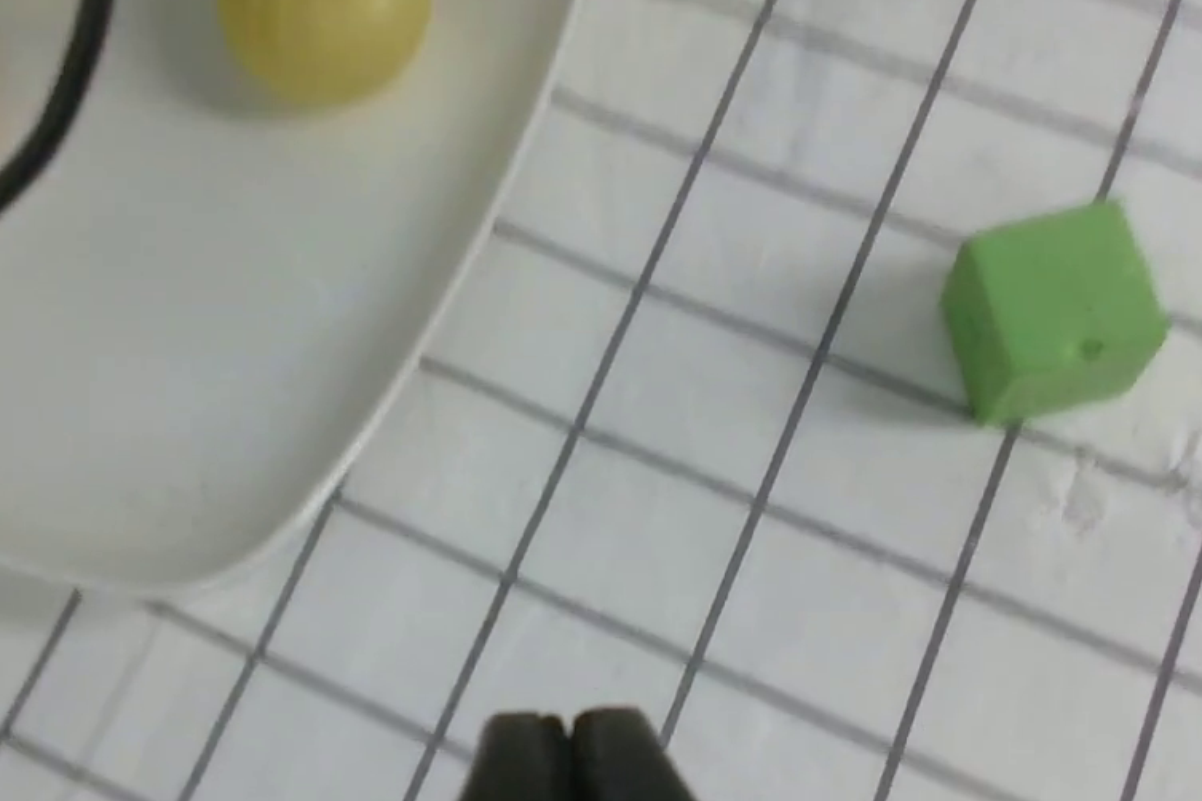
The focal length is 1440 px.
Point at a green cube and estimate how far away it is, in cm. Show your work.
Position in the image: (1051, 305)
Edges: (952, 338), (1153, 286)
Span in the image = √((1153 − 952)² + (338 − 286)²) = 208 px
Physical span ≈ 4.5 cm
Depth = focal length × physical span ÷ span in the image = 1440 × 4.5 ÷ 208 = 31.2 cm
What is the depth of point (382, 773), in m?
0.340
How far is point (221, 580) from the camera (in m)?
0.329
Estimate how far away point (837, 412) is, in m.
0.358
